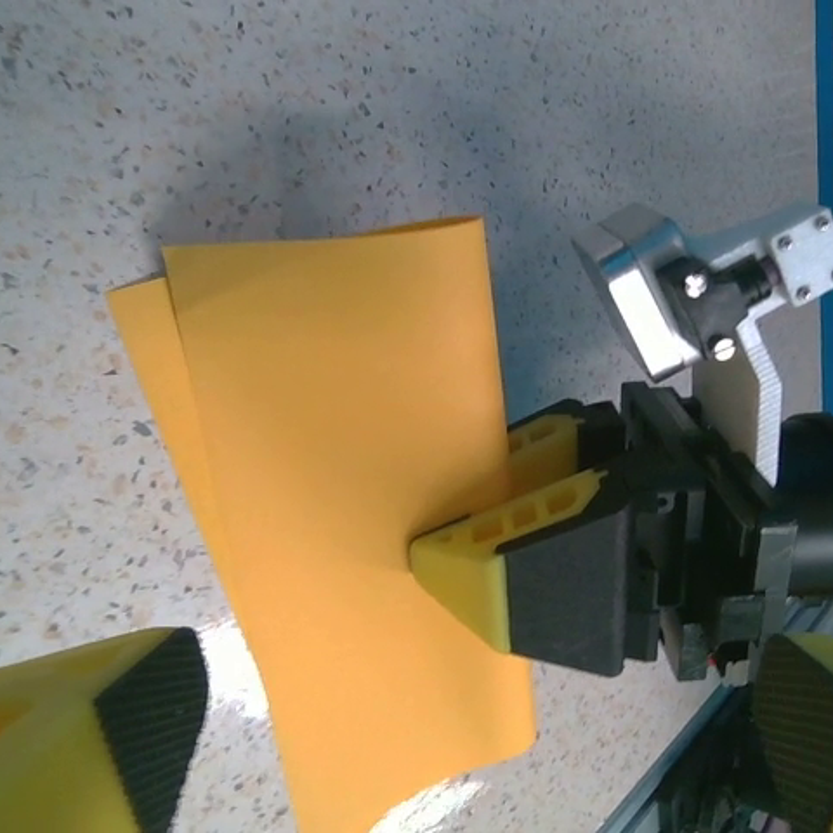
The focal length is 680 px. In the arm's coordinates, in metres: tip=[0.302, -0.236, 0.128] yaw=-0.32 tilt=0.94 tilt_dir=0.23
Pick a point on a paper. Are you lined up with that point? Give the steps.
Paper: pixel (321, 380)
Going straight down, the gripper lands at: (131, 539)
Gap right in the image ≈ 0.041 m
Gap up in the image ≈ 0.040 m
Image right, in the arm's axes = (cos(yaw), sin(yaw)) = (cos(-0.32), sin(-0.32)) = (0.949, -0.315)
Image up, in the arm's axes = (-sin(yaw), cos(yaw)) = (0.315, 0.949)
Move = gap right × image right + gap up × image up = 0.041 × (0.949, -0.315) + 0.040 × (0.315, 0.949) = (0.052, 0.025) m
Goal = tip + move = (0.302, -0.236) + (0.052, 0.025) = (0.354, -0.211) m
Length of the move = √(0.052² + 0.025²) = 0.058 m
Lined up (within 0.02 m)? 0.058 ≥ 0.02, so no
